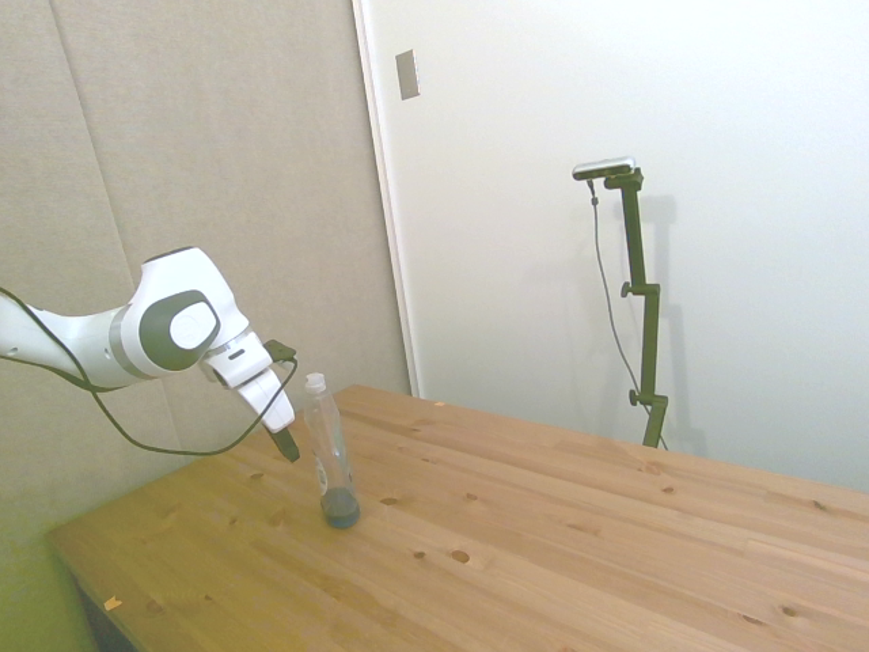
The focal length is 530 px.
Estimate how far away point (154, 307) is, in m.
0.597
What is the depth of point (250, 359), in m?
0.680
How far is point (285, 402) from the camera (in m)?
0.694
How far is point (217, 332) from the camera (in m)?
0.662
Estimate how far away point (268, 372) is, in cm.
68.9
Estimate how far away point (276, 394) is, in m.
0.687
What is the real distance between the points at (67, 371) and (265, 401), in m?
0.225
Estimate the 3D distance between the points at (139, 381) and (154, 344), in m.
0.080
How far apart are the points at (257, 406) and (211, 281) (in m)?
0.170
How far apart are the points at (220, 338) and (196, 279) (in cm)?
8.2
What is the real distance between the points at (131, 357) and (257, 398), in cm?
15.1
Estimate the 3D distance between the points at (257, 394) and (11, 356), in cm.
25.6
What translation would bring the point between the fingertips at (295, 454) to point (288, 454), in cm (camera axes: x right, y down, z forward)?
-0.5, -0.5, -1.9
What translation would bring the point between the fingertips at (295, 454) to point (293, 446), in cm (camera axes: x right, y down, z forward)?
0.3, -1.6, -1.8
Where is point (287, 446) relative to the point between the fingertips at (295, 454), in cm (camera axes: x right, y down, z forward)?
-0.6, -1.8, -2.5
